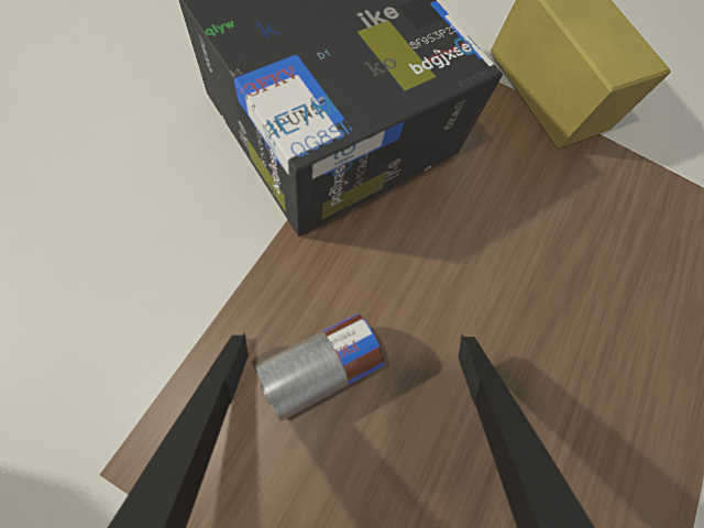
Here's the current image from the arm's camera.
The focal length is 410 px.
Compute the displacement from the fingertips to the block @ [576, 64] in the end-effector frame. No need to be exact.
Right 12 cm, up 11 cm and forward 10 cm
For alignment with the battery @ [319, 366], is a left correction of the hand required? (Y/N)
Y
how should the end effector move to reach the box @ [339, 94], relative to itself
No need to be exact.
Left 1 cm, up 10 cm and forward 4 cm
left/right + up/down from the gripper's centerline to the spot at pixel [354, 53]
No need to be exact.
Right 0 cm and up 12 cm
I need the approach-axis distance from the fingertips to the spot at pixel [354, 53]. No need to be exact.
About 6 cm
Horizontal alignment with the spot at pixel [424, 45] requires moving which way, left or right?
Right
How far is the spot at pixel [7, 277] laterally from where the fingertips are? No need to be exact.
Left 16 cm
fingertips to the spot at pixel [424, 45], forward component along the gripper's pointing direction only? No need to be exact.
About 7 cm
